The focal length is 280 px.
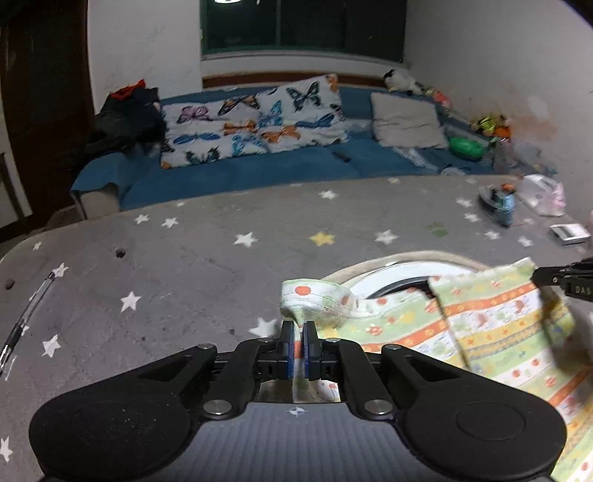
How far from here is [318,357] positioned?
10.2cm

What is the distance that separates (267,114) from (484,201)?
4.787 feet

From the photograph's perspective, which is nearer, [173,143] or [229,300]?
[229,300]

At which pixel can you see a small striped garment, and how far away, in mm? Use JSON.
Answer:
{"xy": [493, 326], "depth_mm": 208}

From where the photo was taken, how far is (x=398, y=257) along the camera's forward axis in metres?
0.281

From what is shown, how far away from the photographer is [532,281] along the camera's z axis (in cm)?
24.2

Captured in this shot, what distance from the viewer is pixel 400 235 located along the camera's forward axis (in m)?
0.313

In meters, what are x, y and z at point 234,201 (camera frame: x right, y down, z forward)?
(-0.087, -0.082, 0.366)

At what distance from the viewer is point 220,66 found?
175.9cm

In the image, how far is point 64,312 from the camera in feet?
0.668

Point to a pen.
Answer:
[26, 315]

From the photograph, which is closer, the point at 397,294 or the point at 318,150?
the point at 397,294

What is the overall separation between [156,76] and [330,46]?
1676 mm

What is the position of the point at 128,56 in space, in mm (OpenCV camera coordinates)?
(-1092, -1313, 1138)

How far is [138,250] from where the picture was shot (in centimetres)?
28.2

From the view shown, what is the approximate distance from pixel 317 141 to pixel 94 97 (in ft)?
5.156

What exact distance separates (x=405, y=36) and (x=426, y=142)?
1.634 meters

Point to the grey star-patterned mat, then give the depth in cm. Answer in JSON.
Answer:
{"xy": [208, 256], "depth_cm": 27.7}

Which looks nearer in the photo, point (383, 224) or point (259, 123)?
point (383, 224)

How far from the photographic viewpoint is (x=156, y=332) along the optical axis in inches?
7.94
